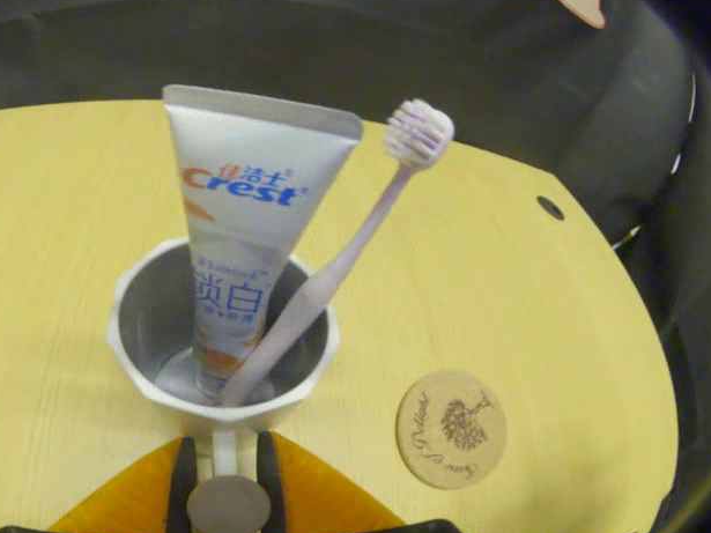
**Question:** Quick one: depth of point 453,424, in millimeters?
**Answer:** About 250 millimeters.

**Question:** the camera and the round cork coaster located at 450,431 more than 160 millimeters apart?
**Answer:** Yes.

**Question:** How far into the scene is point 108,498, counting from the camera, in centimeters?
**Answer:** About 7.1 centimeters.

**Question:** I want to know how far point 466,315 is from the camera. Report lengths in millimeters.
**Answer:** About 338 millimeters.

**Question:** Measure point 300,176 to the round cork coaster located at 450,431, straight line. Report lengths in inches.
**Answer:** About 9.5 inches.

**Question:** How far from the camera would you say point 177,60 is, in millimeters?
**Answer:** About 439 millimeters.

